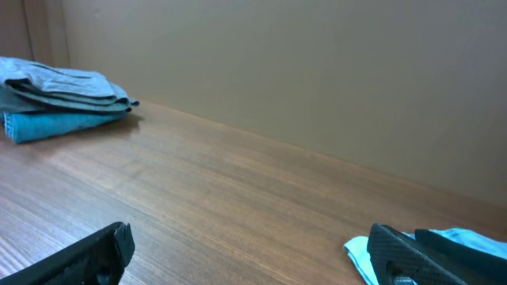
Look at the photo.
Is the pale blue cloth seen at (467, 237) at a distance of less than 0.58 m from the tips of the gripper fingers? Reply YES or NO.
YES.
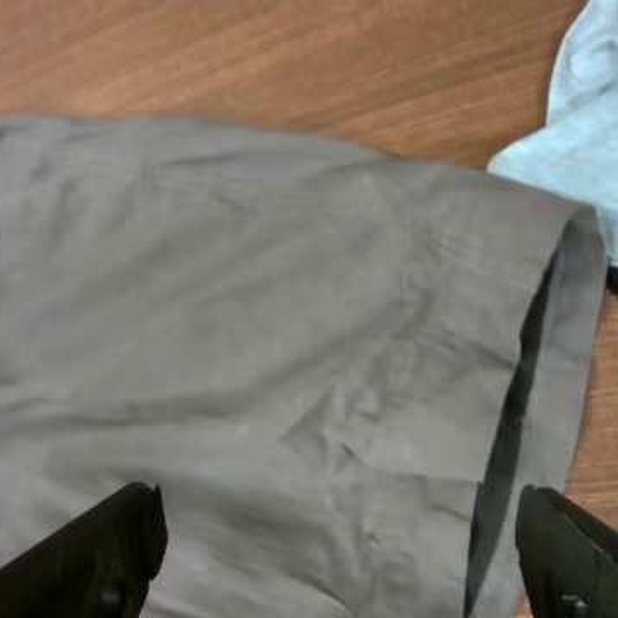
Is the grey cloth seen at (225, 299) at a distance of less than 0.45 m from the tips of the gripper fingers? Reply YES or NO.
YES.
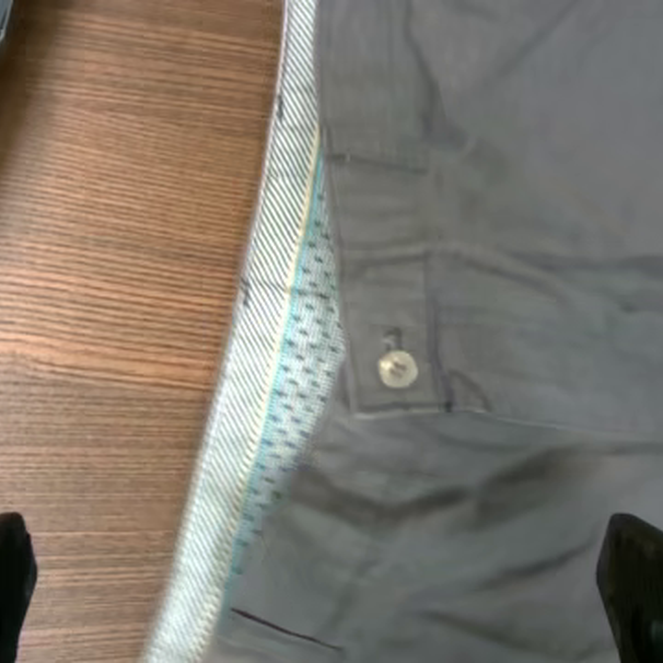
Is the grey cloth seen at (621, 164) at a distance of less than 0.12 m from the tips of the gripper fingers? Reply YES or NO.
NO.
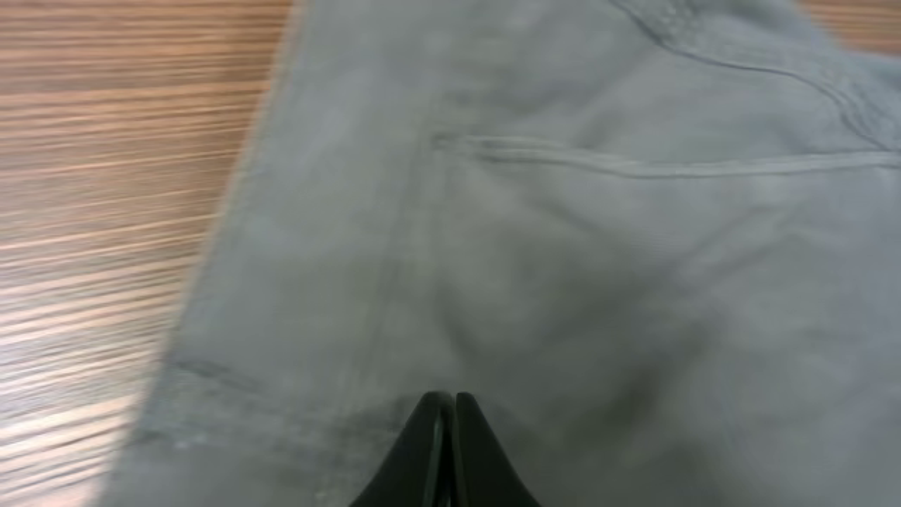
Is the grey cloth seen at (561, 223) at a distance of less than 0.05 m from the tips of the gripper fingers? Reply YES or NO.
NO.
